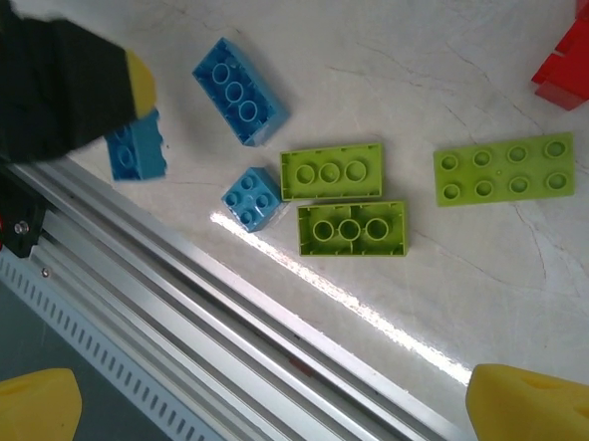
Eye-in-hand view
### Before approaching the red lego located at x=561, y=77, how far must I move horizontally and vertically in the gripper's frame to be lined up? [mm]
right: 130 and up: 61

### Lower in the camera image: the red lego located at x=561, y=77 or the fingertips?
the fingertips

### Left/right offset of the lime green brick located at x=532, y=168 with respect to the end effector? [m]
right: 0.134

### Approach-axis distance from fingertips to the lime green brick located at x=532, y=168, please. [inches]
5.0

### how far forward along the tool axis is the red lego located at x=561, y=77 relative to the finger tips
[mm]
120

